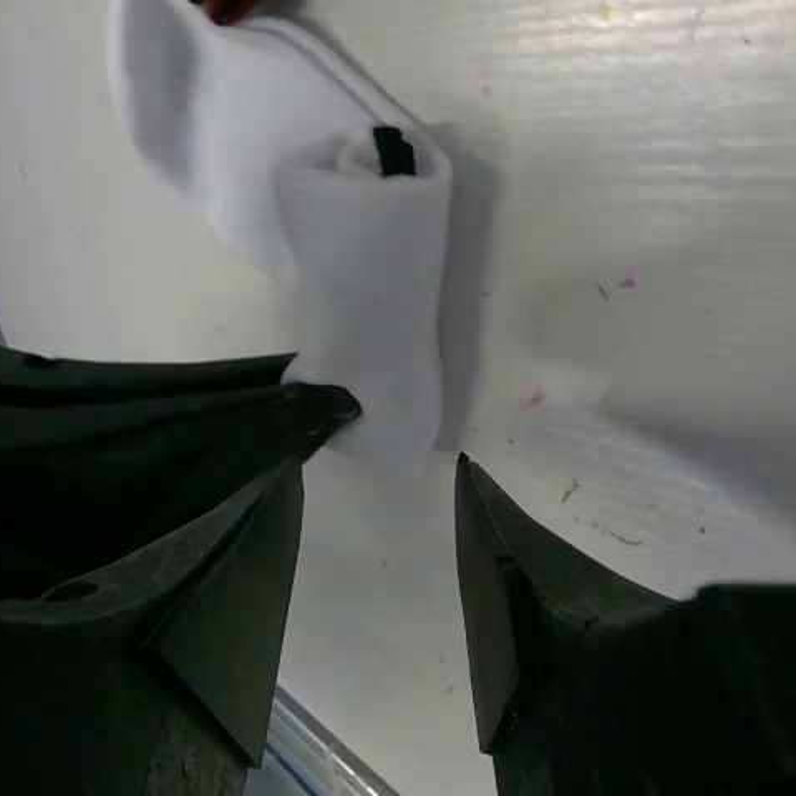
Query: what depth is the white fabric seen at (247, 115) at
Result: 20.6 centimeters
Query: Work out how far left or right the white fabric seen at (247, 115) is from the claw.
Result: left 4.4 centimeters
